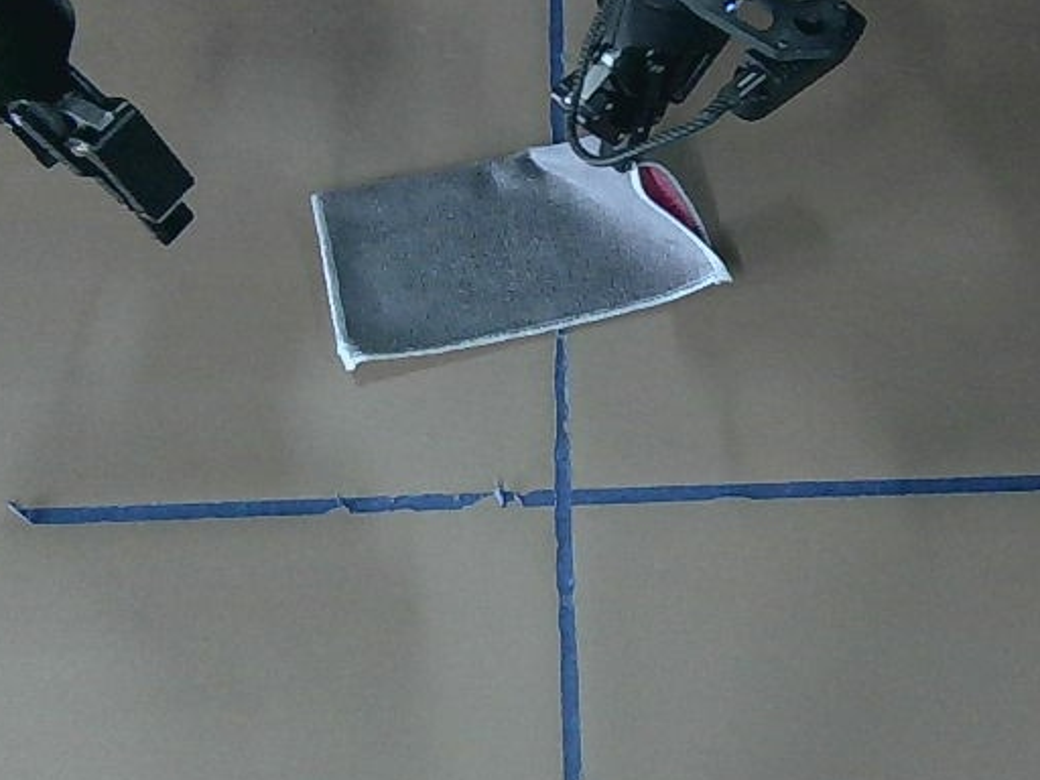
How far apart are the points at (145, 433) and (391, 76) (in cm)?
28.7
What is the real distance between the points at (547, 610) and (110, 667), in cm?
24.5
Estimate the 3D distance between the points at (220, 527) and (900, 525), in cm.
40.0
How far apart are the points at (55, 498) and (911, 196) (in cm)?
56.2
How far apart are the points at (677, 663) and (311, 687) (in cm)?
20.5
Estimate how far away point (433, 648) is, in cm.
79.2
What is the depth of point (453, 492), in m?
0.831
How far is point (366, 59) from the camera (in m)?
0.955
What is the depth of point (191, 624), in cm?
79.3
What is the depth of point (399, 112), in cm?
93.7
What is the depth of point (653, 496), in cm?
83.8
